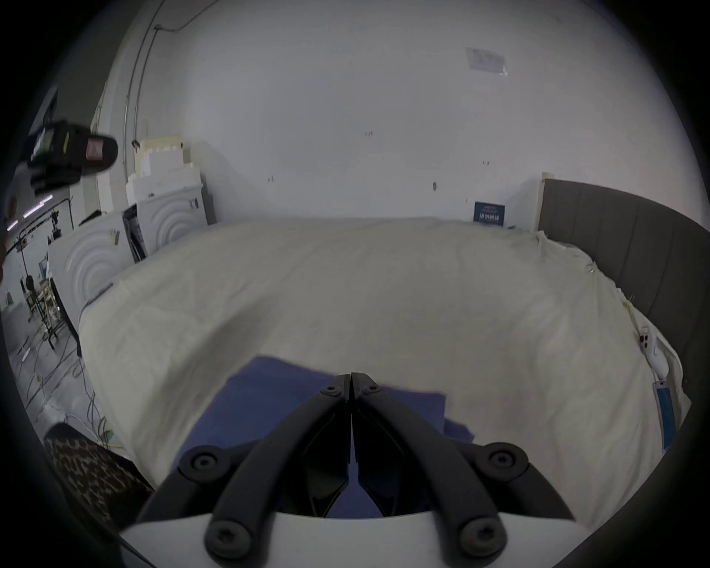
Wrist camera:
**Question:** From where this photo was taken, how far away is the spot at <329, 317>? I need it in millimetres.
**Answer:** Roughly 325 millimetres.

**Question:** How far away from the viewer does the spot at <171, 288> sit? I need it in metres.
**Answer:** Roughly 0.432 metres.

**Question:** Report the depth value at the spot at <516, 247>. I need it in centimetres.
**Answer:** Roughly 56.3 centimetres.

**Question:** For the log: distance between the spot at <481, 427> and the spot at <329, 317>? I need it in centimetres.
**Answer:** Roughly 25.7 centimetres.

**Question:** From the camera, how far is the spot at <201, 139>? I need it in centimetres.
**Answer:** Roughly 111.6 centimetres.

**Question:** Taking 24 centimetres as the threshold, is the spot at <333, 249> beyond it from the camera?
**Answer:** Yes.

